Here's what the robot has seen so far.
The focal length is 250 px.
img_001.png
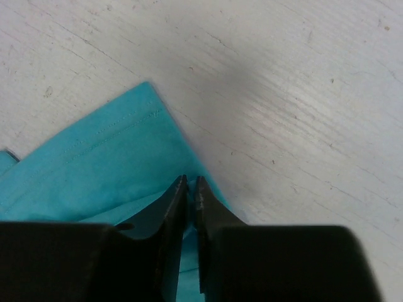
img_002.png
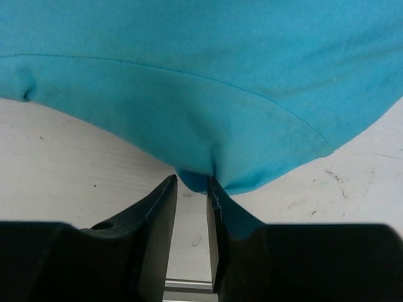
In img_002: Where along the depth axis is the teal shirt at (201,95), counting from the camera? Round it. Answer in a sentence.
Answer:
The teal shirt at (201,95) has a depth from the camera of 13 centimetres.
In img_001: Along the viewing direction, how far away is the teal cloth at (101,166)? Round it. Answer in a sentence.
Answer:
In camera coordinates, the teal cloth at (101,166) has a depth of 16 centimetres.
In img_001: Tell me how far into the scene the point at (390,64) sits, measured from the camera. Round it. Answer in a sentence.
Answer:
Looking through the camera, the point at (390,64) is about 13 centimetres away.
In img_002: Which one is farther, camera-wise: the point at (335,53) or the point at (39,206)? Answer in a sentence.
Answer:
Depth comparison of the point at (335,53) and the point at (39,206): the farther is the point at (39,206).
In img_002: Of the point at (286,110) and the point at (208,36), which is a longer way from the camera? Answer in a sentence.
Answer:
Depth comparison of the point at (286,110) and the point at (208,36): the farther is the point at (286,110).
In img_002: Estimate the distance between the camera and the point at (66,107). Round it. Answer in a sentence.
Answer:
Along the camera's viewing axis, the point at (66,107) is 13 centimetres out.
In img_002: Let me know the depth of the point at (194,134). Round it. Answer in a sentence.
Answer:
The camera sees the point at (194,134) at a depth of 14 centimetres.
